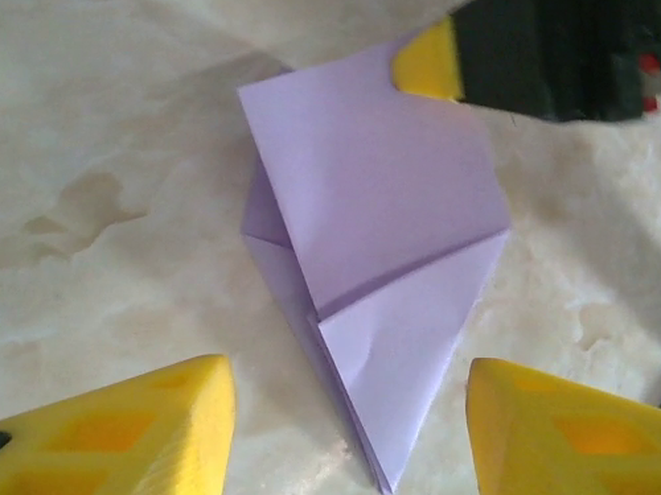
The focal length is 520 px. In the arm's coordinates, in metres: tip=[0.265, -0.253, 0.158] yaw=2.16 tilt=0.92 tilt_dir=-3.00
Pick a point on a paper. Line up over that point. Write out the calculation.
Paper: at (374, 229)
Going straight down, the gripper lands at: (174, 379)
Gap right in the picture ~ 0.069 m
Gap up in the picture ~ 0.064 m
Picture right, in the arm's axes = (cos(yaw), sin(yaw)) = (cos(2.16), sin(2.16)) = (-0.556, 0.831)
Picture up, in the arm's axes = (-sin(yaw), cos(yaw)) = (-0.831, -0.556)
Move = gap right * picture right + gap up * picture up = 0.069 * (-0.556, 0.831) + 0.064 * (-0.831, -0.556) = (-0.092, 0.022) m
Target = tip + move = (0.265, -0.253) + (-0.092, 0.022) = (0.173, -0.231) m
Distance to move = sqrt((-0.092)**2 + 0.022**2) = 0.095 m
Lined up before the move (within 0.02 m)? 0.095 >= 0.02, so no
